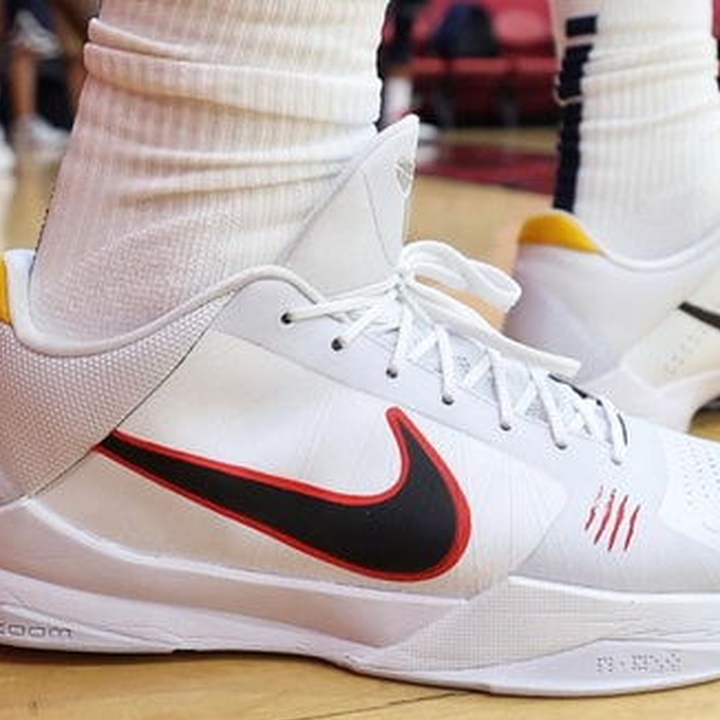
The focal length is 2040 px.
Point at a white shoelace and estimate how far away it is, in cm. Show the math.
Pixel: (467, 339)
Edges: (356, 290), (626, 440)
Apparent size = √((626 − 356)² + (440 − 290)²) = 309 px
True size ≈ 10.5 cm
Distance = focal length × true size / apparent size = 2040 × 10.5 / 309 = 69.3 cm
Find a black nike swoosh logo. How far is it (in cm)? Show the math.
Pixel: (330, 515)
Edges: (96, 449), (467, 533)
Apparent size = √((467 − 96)² + (533 − 449)²) = 380 px
True size ≈ 12.5 cm
Distance = focal length × true size / apparent size = 2040 × 12.5 / 380 = 67.1 cm
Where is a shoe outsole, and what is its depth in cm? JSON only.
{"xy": [425, 654], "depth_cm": 67.2}
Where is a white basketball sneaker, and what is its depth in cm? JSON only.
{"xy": [367, 484], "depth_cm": 67.0}
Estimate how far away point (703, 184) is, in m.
0.937
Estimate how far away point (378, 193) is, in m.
0.671
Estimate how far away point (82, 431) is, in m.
0.666
